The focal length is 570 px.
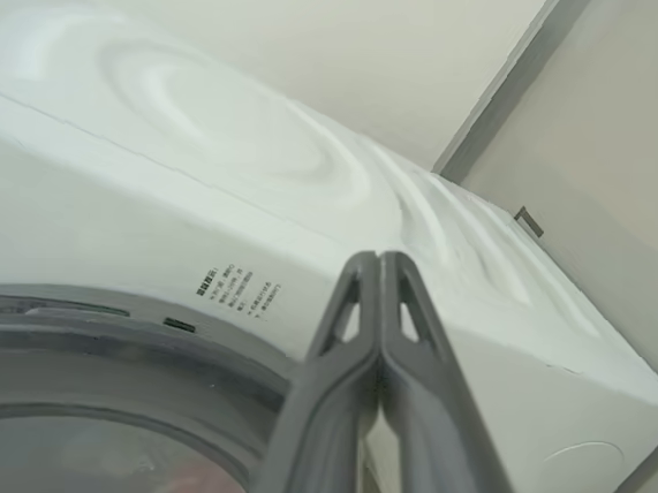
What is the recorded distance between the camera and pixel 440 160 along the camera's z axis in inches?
39.49

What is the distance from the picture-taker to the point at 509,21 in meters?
0.906

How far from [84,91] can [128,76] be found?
3.03 inches

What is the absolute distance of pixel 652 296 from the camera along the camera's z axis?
0.588 metres

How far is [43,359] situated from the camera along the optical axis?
0.334 metres

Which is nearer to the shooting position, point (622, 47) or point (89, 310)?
point (89, 310)

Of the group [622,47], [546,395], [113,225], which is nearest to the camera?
[113,225]

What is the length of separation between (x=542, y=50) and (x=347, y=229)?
0.786 meters

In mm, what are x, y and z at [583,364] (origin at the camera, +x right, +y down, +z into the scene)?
(212, 98, 454)

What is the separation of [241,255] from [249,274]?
0.048 ft

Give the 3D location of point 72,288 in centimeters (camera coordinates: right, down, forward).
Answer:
(-15.7, 2.6, 35.0)

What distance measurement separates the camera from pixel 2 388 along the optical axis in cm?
34.2

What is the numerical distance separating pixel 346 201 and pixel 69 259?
227 millimetres

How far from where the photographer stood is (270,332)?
38.1cm

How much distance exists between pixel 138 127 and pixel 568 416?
406mm

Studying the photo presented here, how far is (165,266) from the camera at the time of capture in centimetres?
35.2

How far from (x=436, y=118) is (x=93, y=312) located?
751 mm

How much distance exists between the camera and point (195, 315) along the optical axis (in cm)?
36.4

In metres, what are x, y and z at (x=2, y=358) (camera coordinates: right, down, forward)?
(-0.188, 0.065, 0.329)

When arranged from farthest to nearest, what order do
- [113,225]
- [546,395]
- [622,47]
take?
[622,47] > [546,395] > [113,225]

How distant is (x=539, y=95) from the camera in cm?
96.5

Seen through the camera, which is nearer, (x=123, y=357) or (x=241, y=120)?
(x=123, y=357)

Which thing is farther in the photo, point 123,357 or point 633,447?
point 633,447
